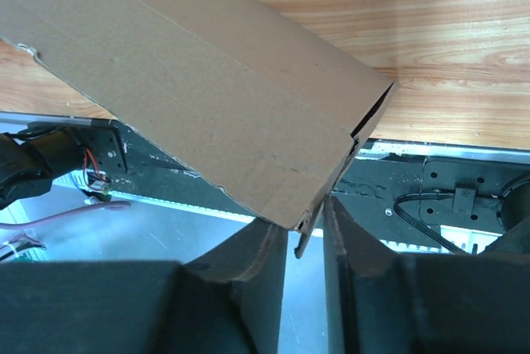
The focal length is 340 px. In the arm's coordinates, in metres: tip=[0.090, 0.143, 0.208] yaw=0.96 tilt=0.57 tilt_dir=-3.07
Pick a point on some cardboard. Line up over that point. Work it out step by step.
Cardboard: at (248, 99)
Going straight down, the gripper lands at: (380, 98)
Offset right in the image ≈ -0.017 m
Offset up in the image ≈ 0.045 m
Image right, in the arm's axes = (cos(yaw), sin(yaw)) = (cos(0.96), sin(0.96)) = (0.574, 0.819)
Image up, in the arm's axes = (-sin(yaw), cos(yaw)) = (-0.819, 0.574)
Move = offset right × image right + offset up × image up = -0.017 × (0.574, 0.819) + 0.045 × (-0.819, 0.574) = (-0.047, 0.012) m
Target = tip + move = (0.090, 0.143) + (-0.047, 0.012) = (0.043, 0.155) m
Distance to move = √((-0.047)² + 0.012²) = 0.049 m
Lined up before the move (within 0.02 m)? 0.049 ≥ 0.02, so no
